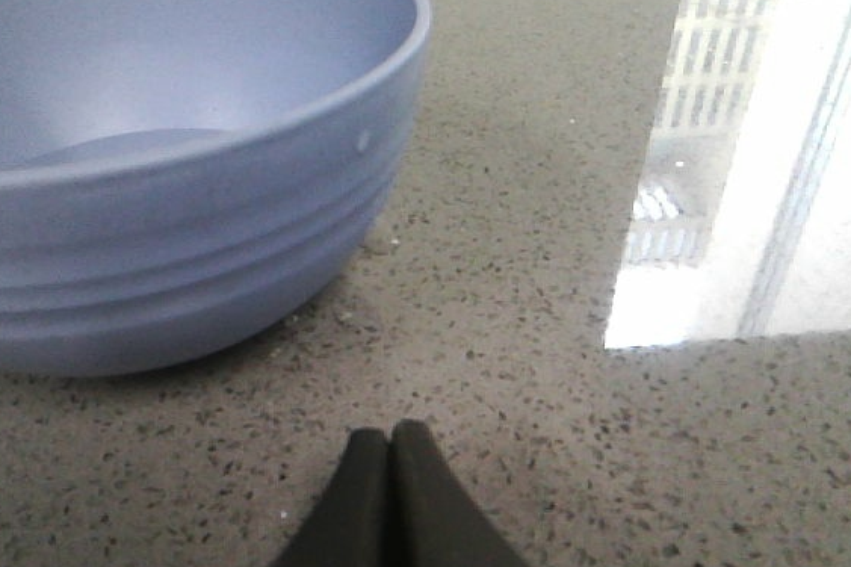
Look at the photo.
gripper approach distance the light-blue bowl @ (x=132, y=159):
1.0 cm
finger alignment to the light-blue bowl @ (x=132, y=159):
3.9 cm left / 4.9 cm up
